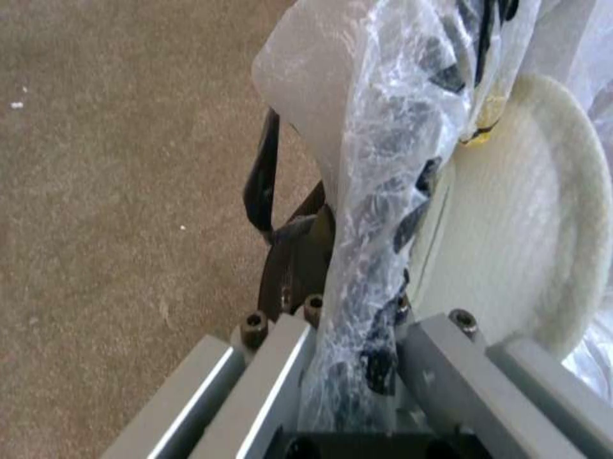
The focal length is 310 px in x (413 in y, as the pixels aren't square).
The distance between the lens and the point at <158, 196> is 0.39m.
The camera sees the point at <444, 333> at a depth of 0.09m.
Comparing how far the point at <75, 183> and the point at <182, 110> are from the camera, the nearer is the point at <75, 183>.
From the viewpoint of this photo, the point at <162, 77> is 0.45m away.
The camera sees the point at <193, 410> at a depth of 0.07m.
